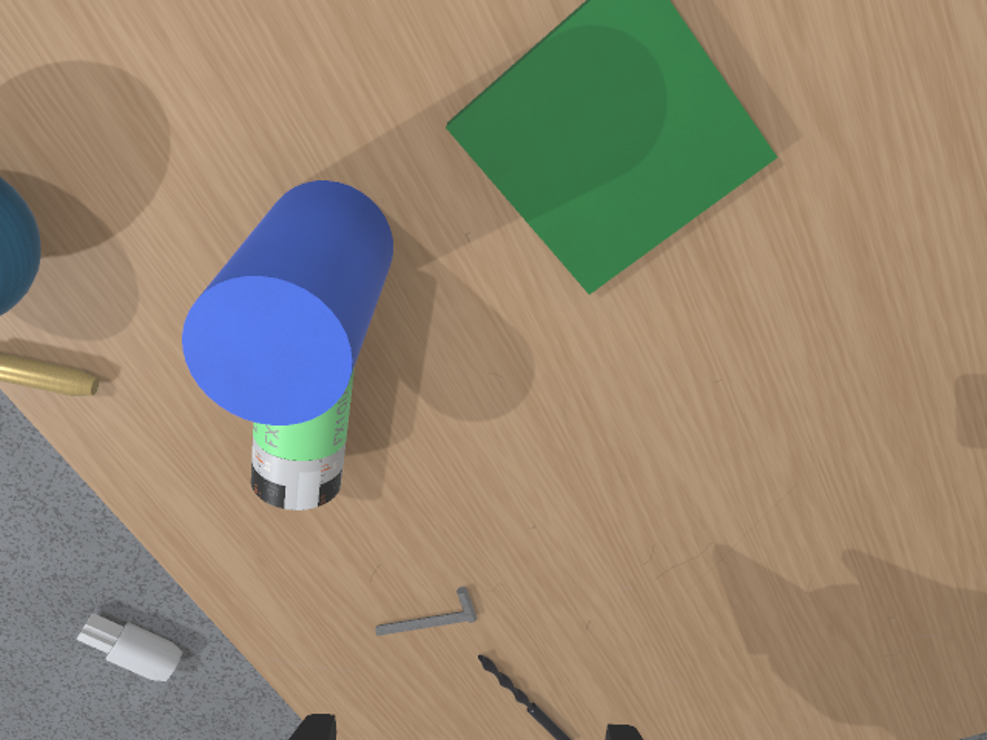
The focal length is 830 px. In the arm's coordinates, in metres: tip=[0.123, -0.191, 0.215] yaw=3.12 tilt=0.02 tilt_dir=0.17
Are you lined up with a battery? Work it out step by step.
Battery: pixel (301, 458)
Spot straight below the gripper: (497, 293)
Error right in the picture ≈ -0.065 m
Error up in the picture ≈ -0.051 m
Picture right, in the arm's axes = (cos(yaw), sin(yaw)) = (cos(3.12), sin(3.12)) = (-1.000, 0.022)
Picture up, in the arm's axes = (-sin(yaw), cos(yaw)) = (-0.022, -1.000)
Move = error right × picture right + error up × picture up = -0.065 × (-1.000, 0.022) + (-0.051) × (-0.022, -1.000) = (0.066, 0.050) m
Goal = tip + move = (0.123, -0.191) + (0.066, 0.050) = (0.189, -0.141) m
Length of the move = √(0.066² + 0.050²) = 0.083 m
Lined up (within 0.02 m)? 0.083 ≥ 0.02, so no
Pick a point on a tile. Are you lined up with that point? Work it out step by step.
Tile: pixel (611, 134)
Spot straight below the gripper: (497, 293)
Error right in the picture ≈ 0.032 m
Error up in the picture ≈ 0.059 m
Picture right, in the arm's axes = (cos(yaw), sin(yaw)) = (cos(3.12), sin(3.12)) = (-1.000, 0.022)
Picture up, in the arm's axes = (-sin(yaw), cos(yaw)) = (-0.022, -1.000)
Move = error right × picture right + error up × picture up = 0.032 × (-1.000, 0.022) + 0.059 × (-0.022, -1.000) = (-0.033, -0.058) m
Goal = tip + move = (0.123, -0.191) + (-0.033, -0.058) = (0.090, -0.249) m
Length of the move = √((-0.033)² + (-0.058)²) = 0.067 m
Lined up (within 0.02 m)? 0.067 ≥ 0.02, so no
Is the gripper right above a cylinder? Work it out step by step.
Cylinder: pixel (292, 306)
Spot straight below the gripper: (497, 293)
Error right in the picture ≈ -0.051 m
Error up in the picture ≈ 0.030 m
Picture right, in the arm's axes = (cos(yaw), sin(yaw)) = (cos(3.12), sin(3.12)) = (-1.000, 0.022)
Picture up, in the arm's axes = (-sin(yaw), cos(yaw)) = (-0.022, -1.000)
Move = error right × picture right + error up × picture up = -0.051 × (-1.000, 0.022) + 0.030 × (-0.022, -1.000) = (0.050, -0.031) m
Goal = tip + move = (0.123, -0.191) + (0.050, -0.031) = (0.173, -0.222) m
Length of the move = √(0.050² + (-0.031)²) = 0.059 m
Lined up (within 0.02 m)? 0.059 ≥ 0.02, so no
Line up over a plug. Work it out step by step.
Plug: pixel (47, 376)
Spot straight below the gripper: (497, 293)
Error right in the picture ≈ -0.161 m
Error up in the picture ≈ -0.037 m
Picture right, in the arm's axes = (cos(yaw), sin(yaw)) = (cos(3.12), sin(3.12)) = (-1.000, 0.022)
Picture up, in the arm's axes = (-sin(yaw), cos(yaw)) = (-0.022, -1.000)
Move = error right × picture right + error up × picture up = -0.161 × (-1.000, 0.022) + (-0.037) × (-0.022, -1.000) = (0.162, 0.033) m
Goal = tip + move = (0.123, -0.191) + (0.162, 0.033) = (0.285, -0.158) m
Length of the move = √(0.162² + 0.033²) = 0.165 m
Lined up already (within 0.02 m)? 0.165 ≥ 0.02, so no
